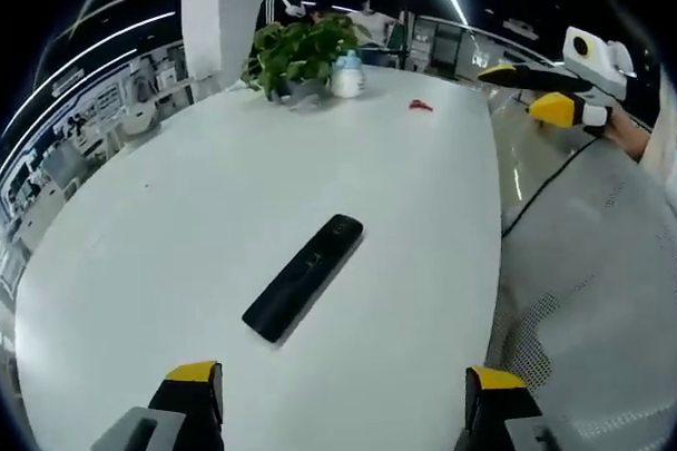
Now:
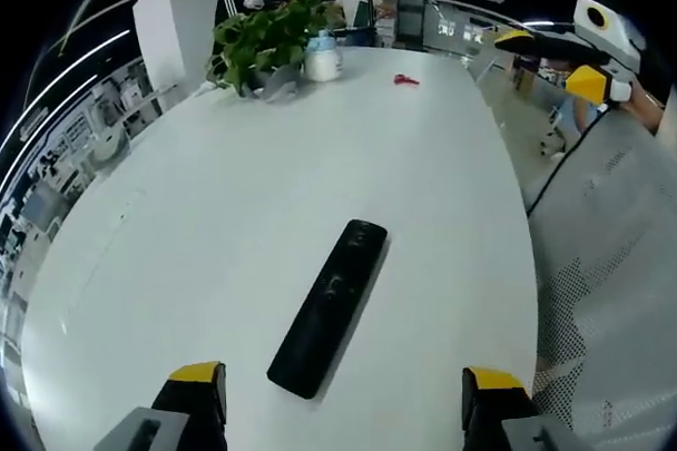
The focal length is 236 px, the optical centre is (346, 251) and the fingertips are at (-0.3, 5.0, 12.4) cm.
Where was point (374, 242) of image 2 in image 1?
[351, 233]
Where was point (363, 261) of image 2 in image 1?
[338, 246]
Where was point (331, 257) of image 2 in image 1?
[312, 240]
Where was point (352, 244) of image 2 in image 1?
[332, 232]
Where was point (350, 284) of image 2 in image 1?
[325, 261]
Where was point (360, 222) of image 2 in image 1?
[343, 216]
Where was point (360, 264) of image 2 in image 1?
[335, 248]
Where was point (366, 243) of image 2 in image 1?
[344, 233]
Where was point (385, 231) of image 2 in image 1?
[362, 226]
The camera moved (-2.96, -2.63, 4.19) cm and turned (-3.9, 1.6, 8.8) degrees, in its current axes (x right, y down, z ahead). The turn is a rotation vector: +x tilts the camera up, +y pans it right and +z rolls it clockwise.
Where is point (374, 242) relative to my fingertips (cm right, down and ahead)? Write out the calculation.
Match in image 1: (351, 233)
Lens distortion: small
With the camera's turn undone = (351, 233) rotated by (3.9, -1.6, -8.8) degrees = (340, 217)
Disparity in x = 340 - 374 = -34 px
Pixels from centre = 340 - 346 = -6 px
Depth = (focal length * move right - pixels from centre * move ahead) / disparity = (236 * (-2.96) - (-6) * 4.19) / (-34) = (-698.56 - (-25.14)) / (-34) = -673.42 / (-34) = 19.8 cm
Right of the camera = (x - centre x) * depth / focal length = (374 - 346) * 19.8 / 236 = 2.3 cm
Down from the camera = (y - centre y) * depth / focal length = (242 - 251) * 19.8 / 236 = -0.8 cm
From the fingertips = (right, down, depth) - fingertips = (2.3, -0.8, 19.8) - (-0.3, 5.0, 12.4) = (2.6, -5.8, 7.4) cm
Between the fingers? no
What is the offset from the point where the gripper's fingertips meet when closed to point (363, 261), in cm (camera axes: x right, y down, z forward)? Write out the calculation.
Match in image 1: (338, 246)
Lens distortion: small
With the camera's turn undone = (338, 246) rotated by (3.9, -1.6, -8.8) degrees = (329, 232)
Disparity in x = 329 - 363 = -34 px
Pixels from centre = 329 - 346 = -17 px
Depth = (focal length * move right - pixels from centre * move ahead) / disparity = (236 * (-2.96) - (-17) * 4.19) / (-34) = (-698.56 - (-71.23)) / (-34) = -627.33 / (-34) = 18.5 cm
Right of the camera = (x - centre x) * depth / focal length = (363 - 346) * 18.5 / 236 = 1.3 cm
Down from the camera = (y - centre y) * depth / focal length = (261 - 251) * 18.5 / 236 = 0.8 cm
From the fingertips = (right, down, depth) - fingertips = (1.3, 0.8, 18.5) - (-0.3, 5.0, 12.4) = (1.6, -4.2, 6.1) cm
Between the fingers? no
